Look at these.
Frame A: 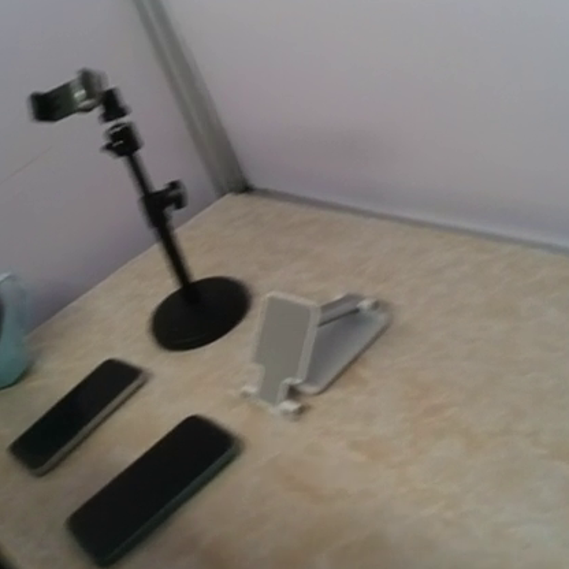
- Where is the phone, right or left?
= left
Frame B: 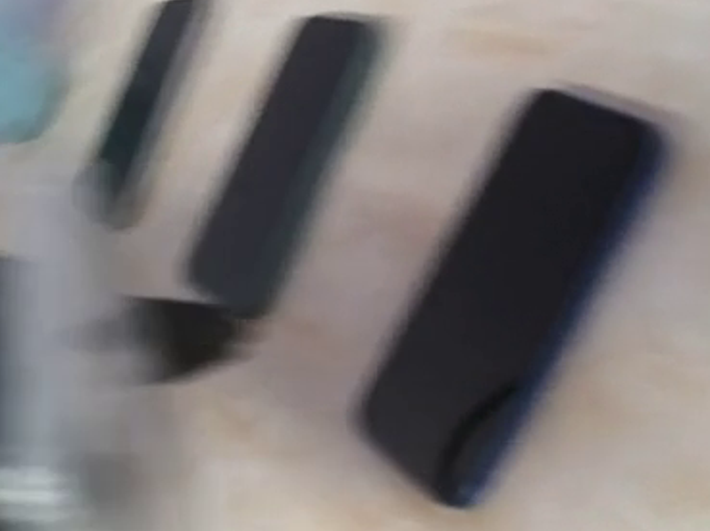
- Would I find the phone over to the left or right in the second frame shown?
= right
